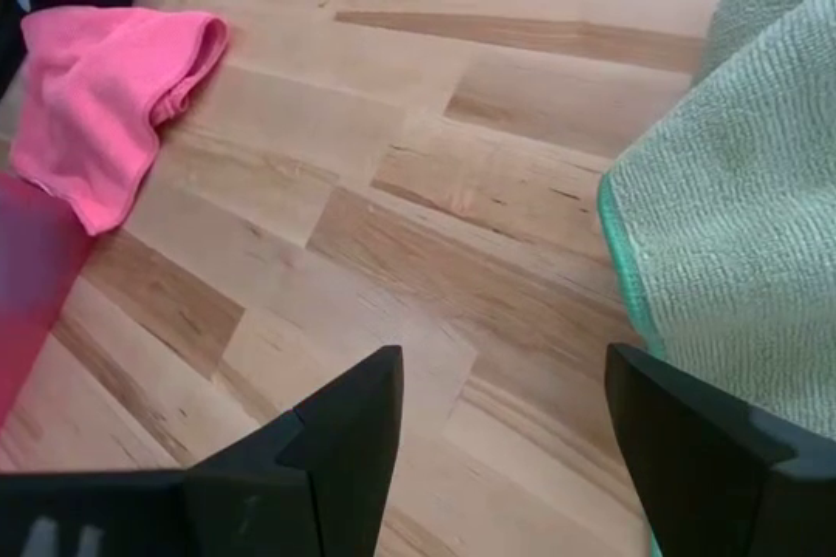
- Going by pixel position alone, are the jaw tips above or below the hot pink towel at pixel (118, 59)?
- below
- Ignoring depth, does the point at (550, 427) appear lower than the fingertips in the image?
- yes
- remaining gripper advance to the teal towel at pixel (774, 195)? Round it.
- 5 cm
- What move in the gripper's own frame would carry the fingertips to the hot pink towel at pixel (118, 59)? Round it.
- 26 cm left; 8 cm up; 29 cm forward
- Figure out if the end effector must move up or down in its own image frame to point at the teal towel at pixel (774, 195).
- up
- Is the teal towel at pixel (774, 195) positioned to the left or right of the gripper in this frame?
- right
